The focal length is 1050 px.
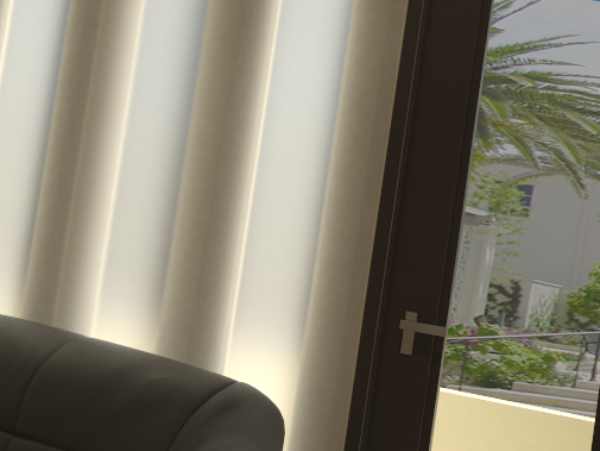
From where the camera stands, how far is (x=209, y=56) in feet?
11.7

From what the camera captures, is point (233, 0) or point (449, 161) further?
point (233, 0)

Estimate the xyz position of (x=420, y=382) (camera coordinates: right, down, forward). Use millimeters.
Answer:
(369, 481, 3235)

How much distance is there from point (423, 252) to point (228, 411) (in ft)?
2.46

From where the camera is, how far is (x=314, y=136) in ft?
11.1

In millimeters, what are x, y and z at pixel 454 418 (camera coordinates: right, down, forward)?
(473, 589, 3216)

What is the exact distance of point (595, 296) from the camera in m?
3.04

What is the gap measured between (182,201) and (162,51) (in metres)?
0.52

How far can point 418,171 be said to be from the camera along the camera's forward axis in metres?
3.27

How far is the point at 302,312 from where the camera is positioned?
3.37 meters

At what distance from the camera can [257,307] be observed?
11.3ft

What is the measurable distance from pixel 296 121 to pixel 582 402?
1255mm

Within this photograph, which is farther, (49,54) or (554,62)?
(49,54)

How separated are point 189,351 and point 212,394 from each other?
0.37 m

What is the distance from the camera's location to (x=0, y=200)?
12.8ft

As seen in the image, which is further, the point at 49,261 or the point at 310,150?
the point at 49,261

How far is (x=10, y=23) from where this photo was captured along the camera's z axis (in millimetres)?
3945

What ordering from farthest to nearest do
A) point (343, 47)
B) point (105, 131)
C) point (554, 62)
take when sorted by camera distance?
point (105, 131)
point (343, 47)
point (554, 62)

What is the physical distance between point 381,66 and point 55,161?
1.26m

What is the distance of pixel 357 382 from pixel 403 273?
0.37 metres

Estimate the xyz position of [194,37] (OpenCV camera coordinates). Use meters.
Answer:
(-0.36, -0.64, 3.61)

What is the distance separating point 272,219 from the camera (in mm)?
3438

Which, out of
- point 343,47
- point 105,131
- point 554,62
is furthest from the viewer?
point 105,131
